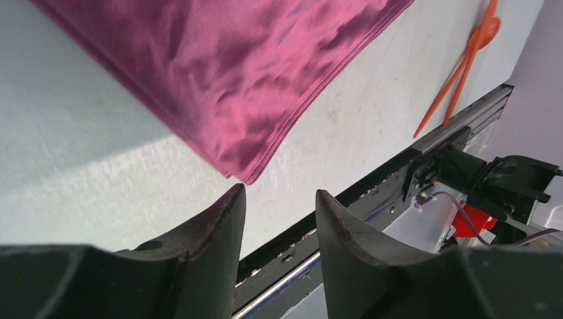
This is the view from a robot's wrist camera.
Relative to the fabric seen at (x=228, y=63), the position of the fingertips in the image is lower.
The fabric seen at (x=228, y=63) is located 3 in from the end effector's fingertips.
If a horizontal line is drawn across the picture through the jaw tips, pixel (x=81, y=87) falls above it.
